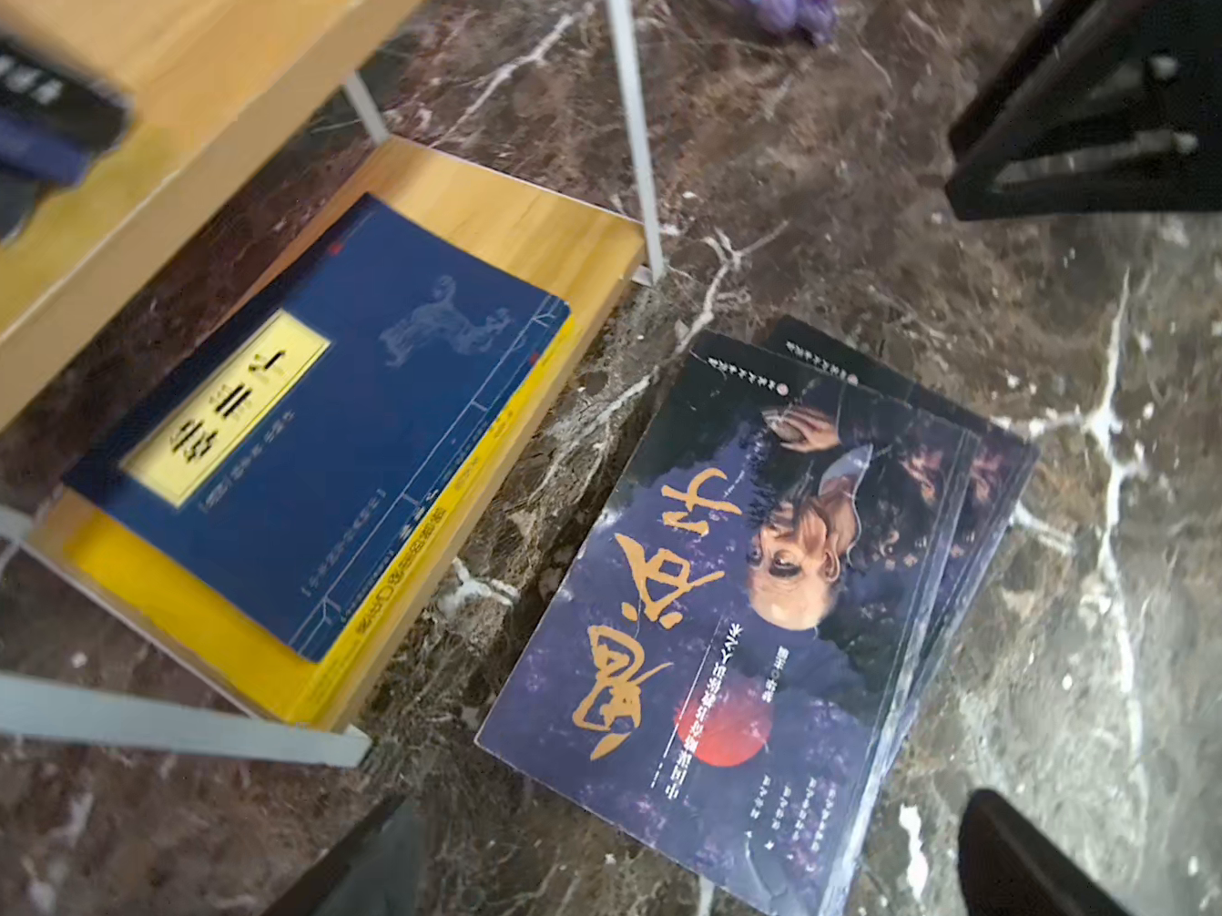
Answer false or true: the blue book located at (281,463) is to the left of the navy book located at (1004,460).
true
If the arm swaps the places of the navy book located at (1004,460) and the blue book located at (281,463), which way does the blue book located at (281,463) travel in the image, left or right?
right
